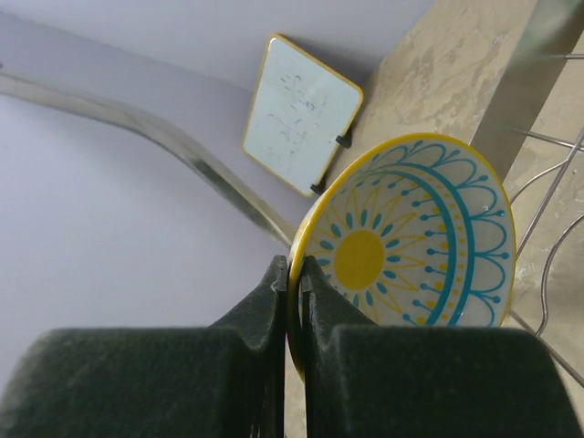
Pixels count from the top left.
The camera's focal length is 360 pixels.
- Work out how far the surface at (x=530, y=329) is from the camera's viewpoint. I need it in centimetres.
- 21.6 centimetres
- Which is the more distant of the surface at (x=349, y=290) and the surface at (x=211, y=150)?
- The surface at (x=211, y=150)
- please estimate depth for the surface at (x=561, y=272)
I need it in centimetres.
- 20.8 centimetres
- Which is at a greater distance from the camera, the surface at (x=326, y=270) or the surface at (x=239, y=236)?
- The surface at (x=239, y=236)
- Straight-line distance, the surface at (x=561, y=272) to the surface at (x=530, y=329) in centimetres?
- 3.9 centimetres
- Report the depth value at the surface at (x=38, y=29). I need it in centimetres.
- 79.7 centimetres
